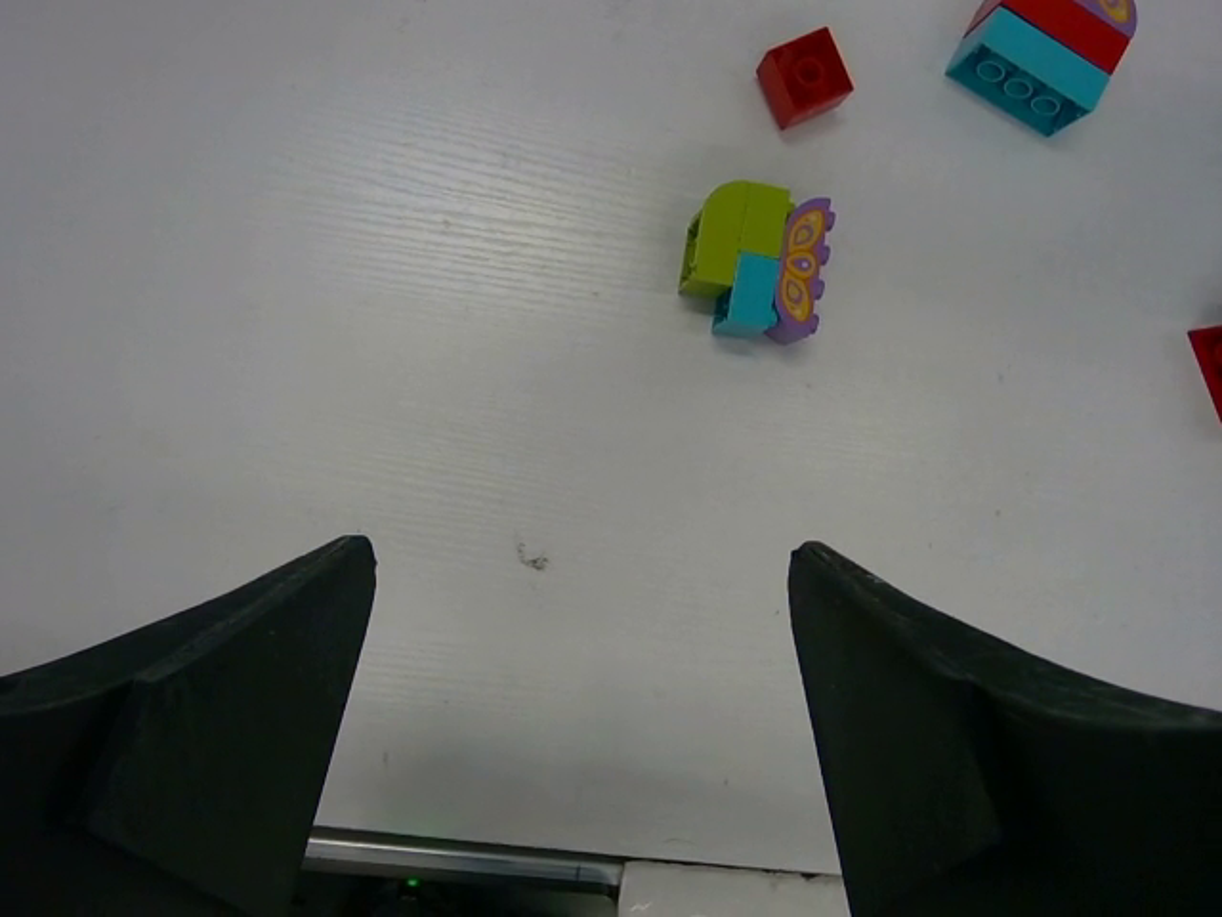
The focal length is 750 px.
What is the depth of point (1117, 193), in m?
0.38
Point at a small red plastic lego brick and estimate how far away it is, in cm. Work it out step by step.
Location: (804, 75)
Endpoints: (764, 94), (843, 61)
Size in the image = sqrt((843 - 764)^2 + (94 - 61)^2) = 86 px
Actual size ≈ 3.8 cm
Depth = focal length * actual size / size in the image = 750 * 3.8 / 86 = 33.1 cm
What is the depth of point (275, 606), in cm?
10.6
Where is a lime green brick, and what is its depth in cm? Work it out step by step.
Location: (770, 205)
Endpoints: (759, 253), (772, 186)
Size in the image = sqrt((772 - 759)^2 + (253 - 186)^2) = 68 px
Actual size ≈ 3.0 cm
Depth = focal length * actual size / size in the image = 750 * 3.0 / 68 = 33.1 cm
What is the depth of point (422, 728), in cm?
34.9
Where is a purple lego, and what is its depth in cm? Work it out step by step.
Location: (804, 256)
Endpoints: (789, 342), (816, 200)
Size in the image = sqrt((816 - 789)^2 + (342 - 200)^2) = 145 px
Actual size ≈ 6.4 cm
Depth = focal length * actual size / size in the image = 750 * 6.4 / 145 = 33.1 cm
